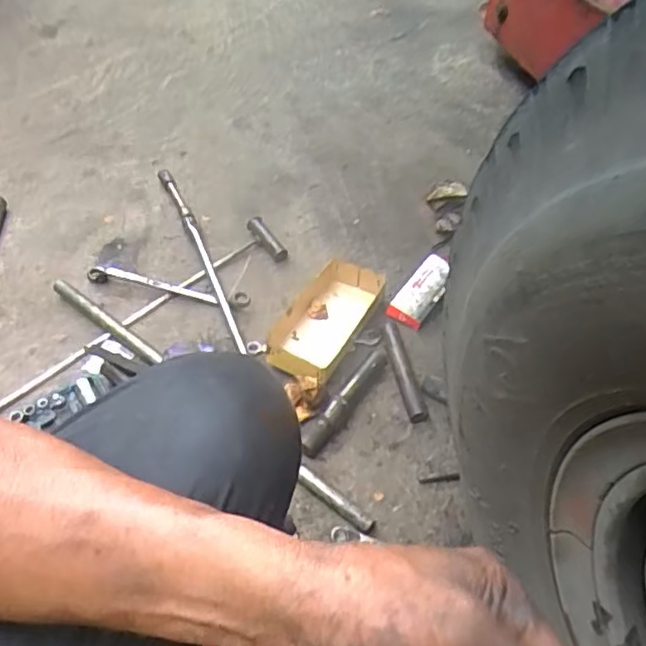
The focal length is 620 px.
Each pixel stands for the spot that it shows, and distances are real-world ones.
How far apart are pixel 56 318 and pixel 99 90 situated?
0.520m

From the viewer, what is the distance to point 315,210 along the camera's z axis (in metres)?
1.089

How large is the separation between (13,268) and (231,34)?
2.552 feet

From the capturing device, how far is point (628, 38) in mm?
228

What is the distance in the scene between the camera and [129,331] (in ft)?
2.980

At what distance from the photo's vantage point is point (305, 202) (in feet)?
3.592

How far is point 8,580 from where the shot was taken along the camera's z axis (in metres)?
0.267

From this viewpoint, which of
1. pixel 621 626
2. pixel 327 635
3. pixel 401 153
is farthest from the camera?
pixel 401 153

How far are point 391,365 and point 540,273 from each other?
1.951ft

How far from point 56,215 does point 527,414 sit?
2.952 feet

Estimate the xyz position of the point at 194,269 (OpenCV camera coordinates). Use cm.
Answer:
(-20.5, -8.6, 98.7)

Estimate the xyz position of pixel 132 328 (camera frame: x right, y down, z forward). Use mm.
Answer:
(-283, 8, 916)

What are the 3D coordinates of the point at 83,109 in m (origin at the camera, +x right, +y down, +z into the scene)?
(-0.465, -0.415, 1.198)

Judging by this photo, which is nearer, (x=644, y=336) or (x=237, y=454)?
(x=644, y=336)

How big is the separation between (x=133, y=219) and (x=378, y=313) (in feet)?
1.466

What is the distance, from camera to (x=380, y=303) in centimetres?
93.7

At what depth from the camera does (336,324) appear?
0.920 metres

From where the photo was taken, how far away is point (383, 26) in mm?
1495

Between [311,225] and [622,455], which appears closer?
[622,455]

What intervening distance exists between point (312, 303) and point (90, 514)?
2.183 feet

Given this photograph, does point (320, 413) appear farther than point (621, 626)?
Yes

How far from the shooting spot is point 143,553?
25.8cm

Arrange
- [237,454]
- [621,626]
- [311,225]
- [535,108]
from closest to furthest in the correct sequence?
[535,108], [237,454], [621,626], [311,225]
